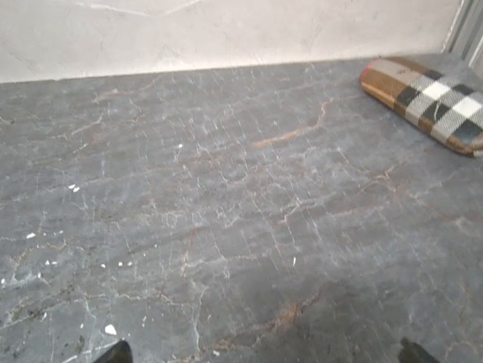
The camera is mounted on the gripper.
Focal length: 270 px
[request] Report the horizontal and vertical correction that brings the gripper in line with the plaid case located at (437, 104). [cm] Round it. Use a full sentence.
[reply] Centering the claw on the plaid case located at (437, 104) means moving it 16cm to the right and 5cm up.
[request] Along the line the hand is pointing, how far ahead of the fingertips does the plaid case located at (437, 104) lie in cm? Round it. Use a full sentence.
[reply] Along where the gripper points, the separation between its tips and the plaid case located at (437, 104) is 21cm.
